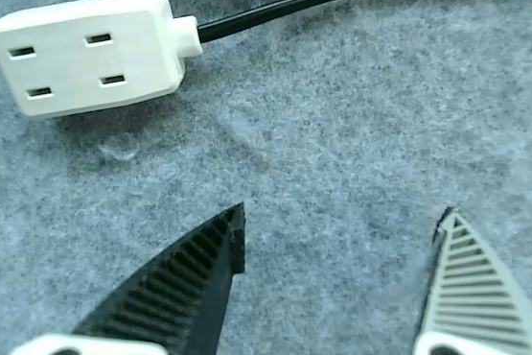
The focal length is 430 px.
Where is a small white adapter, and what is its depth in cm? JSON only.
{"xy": [104, 52], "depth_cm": 15.5}
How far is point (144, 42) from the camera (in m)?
0.153
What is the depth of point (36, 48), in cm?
15.3
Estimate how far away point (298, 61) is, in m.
0.188
